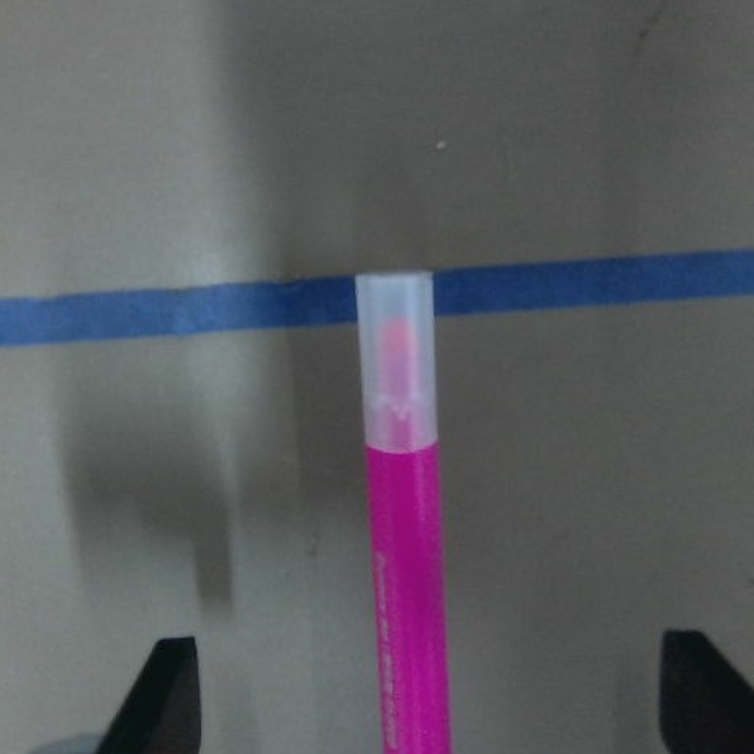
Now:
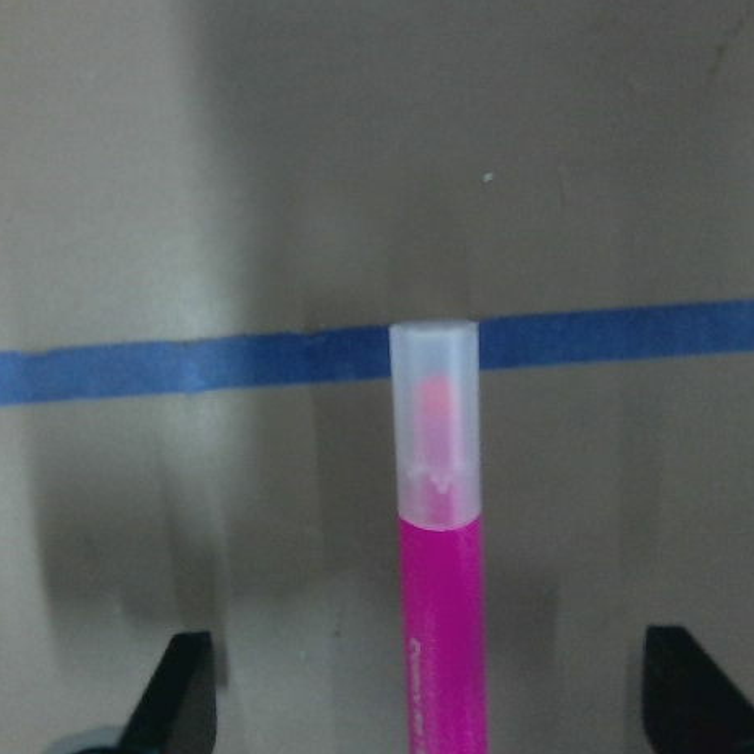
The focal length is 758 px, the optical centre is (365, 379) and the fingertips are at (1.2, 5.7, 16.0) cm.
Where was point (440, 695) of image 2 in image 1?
[402, 605]
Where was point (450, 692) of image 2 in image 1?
[411, 603]
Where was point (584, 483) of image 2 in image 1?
[532, 416]
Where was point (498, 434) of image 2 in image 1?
[453, 372]
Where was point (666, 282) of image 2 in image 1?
[599, 238]
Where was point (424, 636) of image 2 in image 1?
[388, 550]
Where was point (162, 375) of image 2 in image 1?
[157, 319]
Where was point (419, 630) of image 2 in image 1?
[384, 545]
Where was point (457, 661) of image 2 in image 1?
[417, 573]
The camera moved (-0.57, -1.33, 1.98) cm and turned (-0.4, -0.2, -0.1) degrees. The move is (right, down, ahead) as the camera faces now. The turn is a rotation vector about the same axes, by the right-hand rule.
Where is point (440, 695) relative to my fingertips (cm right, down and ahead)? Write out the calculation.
Match in image 1: (402, 605)
Lens distortion: small
Without the rotation = (402, 605) rotated by (0.4, 0.2, 0.1) degrees = (404, 599)
Shift in y = 599 - 695 = -96 px
Pixels from centre = 599 - 379 = 220 px
Depth = (focal length × move down - pixels from centre × move ahead) / shift = (758 × (-1.33) - 220 × 1.98) / (-96) = (-1008.14 - 435.6) / (-96) = -1443.74 / (-96) = 15.0 cm
Right of the camera = (x - centre x) × depth / focal length = (440 - 365) × 15.0 / 758 = 1.5 cm
Down from the camera = (y - centre y) × depth / focal length = (695 - 379) × 15.0 / 758 = 6.3 cm
Offset = (right, down, depth) - fingertips = (1.5, 6.3, 15.0) - (1.2, 5.7, 16.0) = (0.3, 0.6, -1.0) cm
If I closed now, would that point be between the fingertips? yes
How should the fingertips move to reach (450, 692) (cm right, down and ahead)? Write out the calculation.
Match in image 1: (411, 603)
Lens distortion: small
Without the rotation = (411, 603) rotated by (0.4, 0.2, 0.1) degrees = (413, 597)
Shift in y = 597 - 692 = -95 px
Pixels from centre = 597 - 379 = 218 px
Depth = (focal length × move down - pixels from centre × move ahead) / shift = (758 × (-1.33) - 218 × 1.98) / (-95) = (-1008.14 - 431.64) / (-95) = -1439.78 / (-95) = 15.2 cm
Right of the camera = (x - centre x) × depth / focal length = (450 - 365) × 15.2 / 758 = 1.7 cm
Down from the camera = (y - centre y) × depth / focal length = (692 - 379) × 15.2 / 758 = 6.3 cm
Offset = (right, down, depth) - fingertips = (1.7, 6.3, 15.2) - (1.2, 5.7, 16.0) = (0.5, 0.6, -0.8) cm
If I closed now, would that point be between the fingertips? yes
